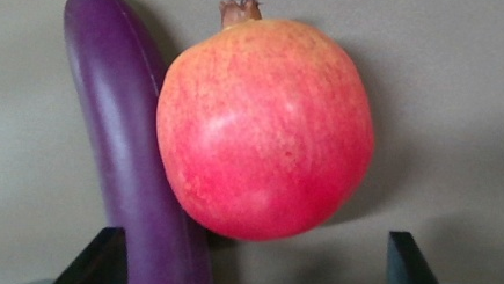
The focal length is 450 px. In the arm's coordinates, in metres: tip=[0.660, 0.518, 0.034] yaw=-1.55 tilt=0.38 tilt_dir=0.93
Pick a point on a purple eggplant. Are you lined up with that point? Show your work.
Purple eggplant: at (137, 169)
Where the gripper would land: (290, 220)
Gap right in the picture ≈ -0.051 m
Gap up in the picture ≈ 0.025 m
Picture right, in the arm's axes = (cos(yaw), sin(yaw)) = (cos(-1.55), sin(-1.55)) = (0.021, -1.000)
Picture up, in the arm's axes = (-sin(yaw), cos(yaw)) = (1.000, 0.021)
Move = gap right × picture right + gap up × picture up = -0.051 × (0.021, -1.000) + 0.025 × (1.000, 0.021) = (0.024, 0.052) m
Target = tip + move = (0.660, 0.518) + (0.024, 0.052) = (0.684, 0.570) m
Length of the move = √(0.024² + 0.052²) = 0.057 m
Lined up (within 0.02 m)? 0.057 ≥ 0.02, so no
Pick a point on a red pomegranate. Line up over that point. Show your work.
Red pomegranate: at (264, 132)
Where the gripper would land: (290, 220)
Gap right in the picture ≈ 0.014 m, after correcting for the viewing angle (in raw pixels, the point is left of the landing spot)
Gap up in the picture ≈ 0.039 m
Picture right, in the arm's axes = (cos(yaw), sin(yaw)) = (cos(-1.55), sin(-1.55)) = (0.021, -1.000)
Picture up, in the arm's axes = (-sin(yaw), cos(yaw)) = (1.000, 0.021)
Move = gap right × picture right + gap up × picture up = 0.014 × (0.021, -1.000) + 0.039 × (1.000, 0.021) = (0.039, -0.013) m
Target = tip + move = (0.660, 0.518) + (0.039, -0.013) = (0.699, 0.505) m
Length of the move = √(0.039² + (-0.013)²) = 0.041 m
Lined up before moving (within 0.02 m)? 0.041 ≥ 0.02, so no
